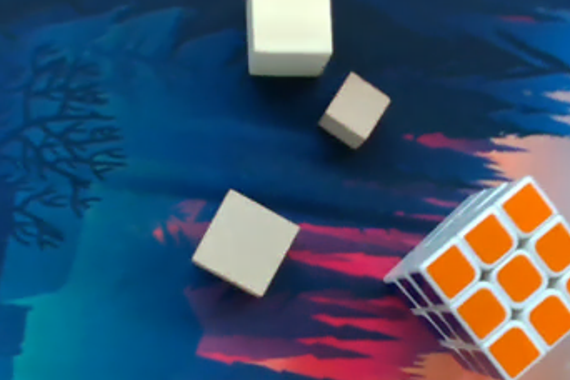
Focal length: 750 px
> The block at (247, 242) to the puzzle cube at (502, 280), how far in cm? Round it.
10
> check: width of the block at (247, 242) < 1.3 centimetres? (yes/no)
no
